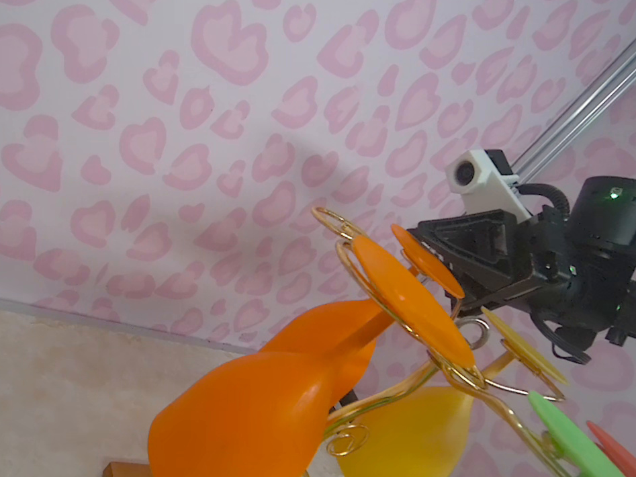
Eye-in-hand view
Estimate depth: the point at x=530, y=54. 0.796 meters
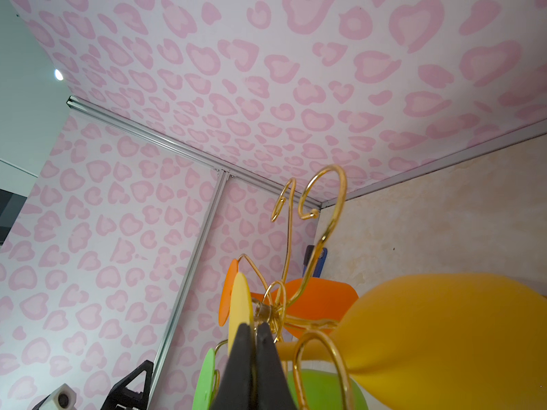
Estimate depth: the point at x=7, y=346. 0.573 meters
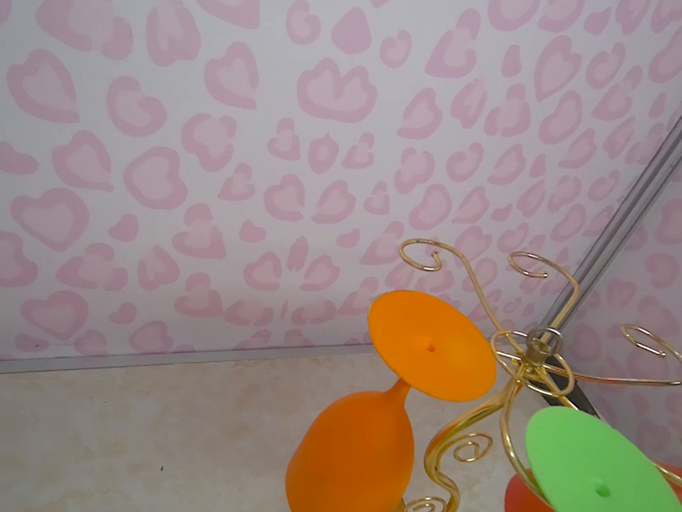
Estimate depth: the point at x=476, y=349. 0.256 meters
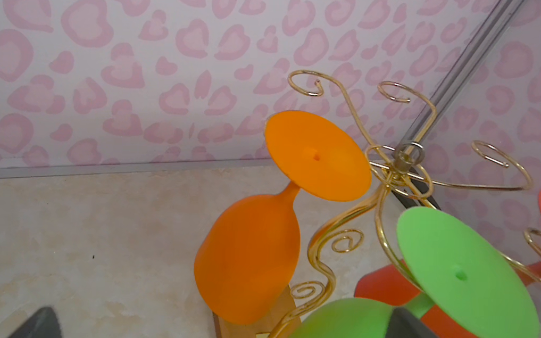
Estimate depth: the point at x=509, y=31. 0.802 meters
